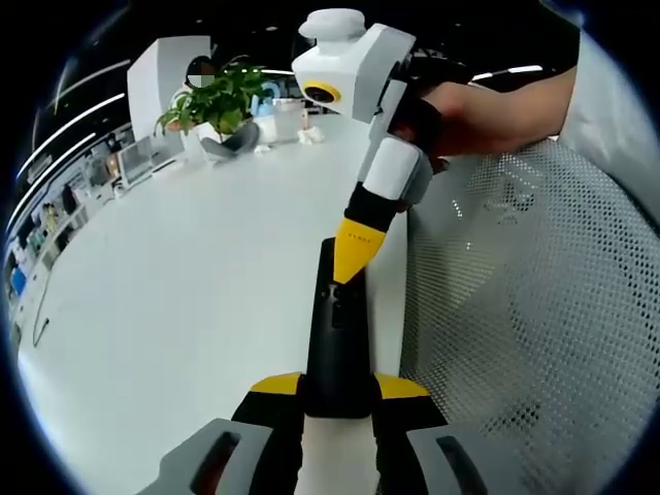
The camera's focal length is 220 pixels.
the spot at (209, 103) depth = 39.9 cm
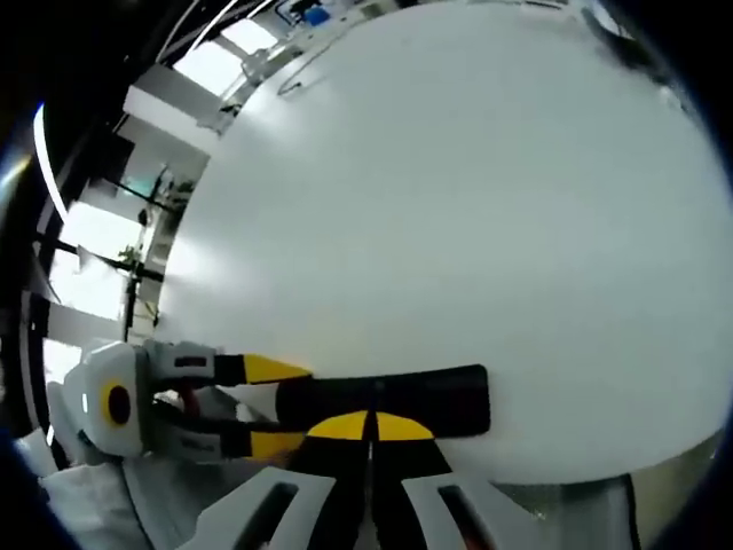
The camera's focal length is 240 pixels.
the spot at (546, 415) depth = 9.2 cm
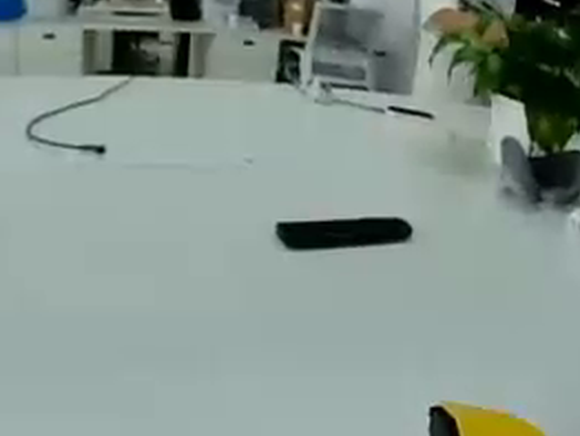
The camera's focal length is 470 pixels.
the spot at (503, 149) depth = 68.4 cm
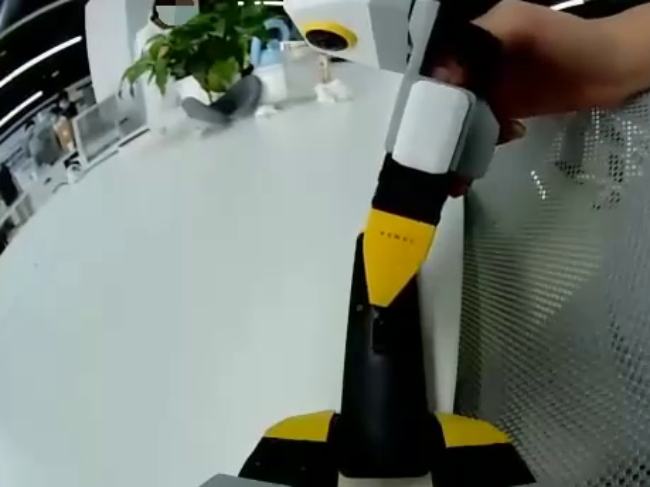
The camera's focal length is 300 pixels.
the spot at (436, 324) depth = 14.9 cm
